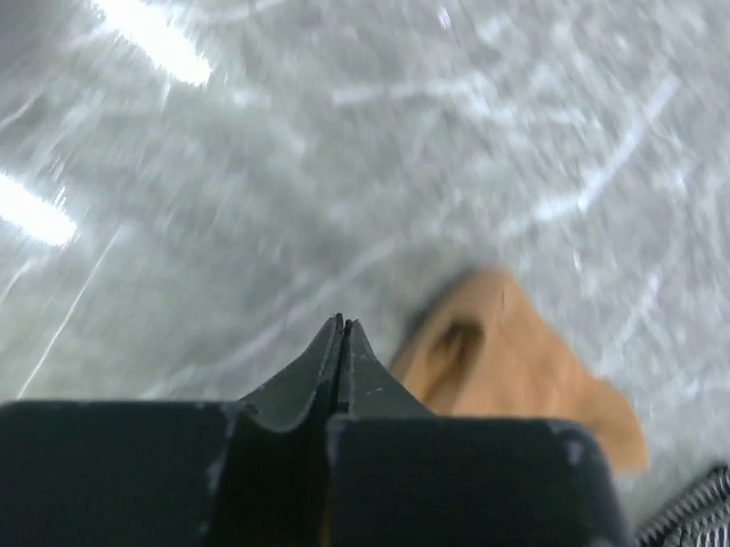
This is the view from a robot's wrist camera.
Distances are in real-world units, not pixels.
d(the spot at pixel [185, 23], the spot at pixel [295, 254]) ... 4.1 inches.
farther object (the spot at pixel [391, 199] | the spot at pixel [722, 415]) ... The spot at pixel [722, 415].
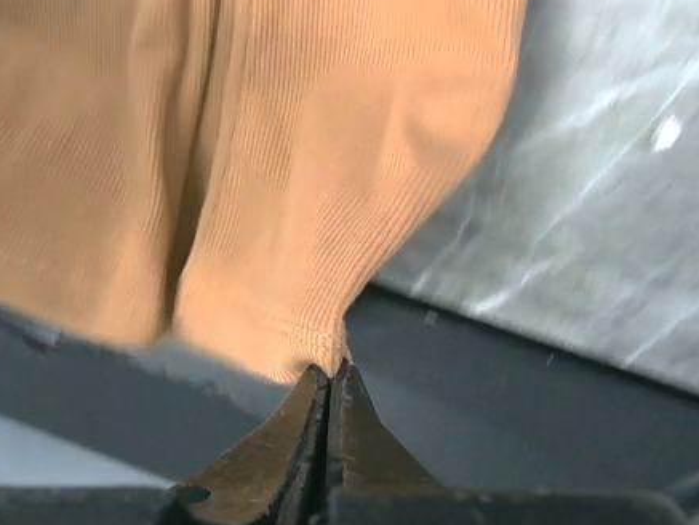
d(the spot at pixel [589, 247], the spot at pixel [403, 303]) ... 2.5 inches.
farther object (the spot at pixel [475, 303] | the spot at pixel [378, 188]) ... The spot at pixel [475, 303].
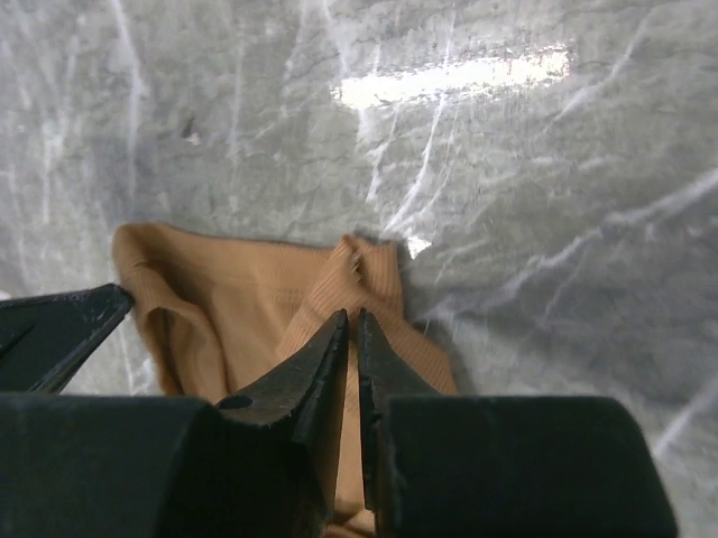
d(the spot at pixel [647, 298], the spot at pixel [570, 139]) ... 1.9 inches.
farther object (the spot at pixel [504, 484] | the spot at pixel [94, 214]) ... The spot at pixel [94, 214].
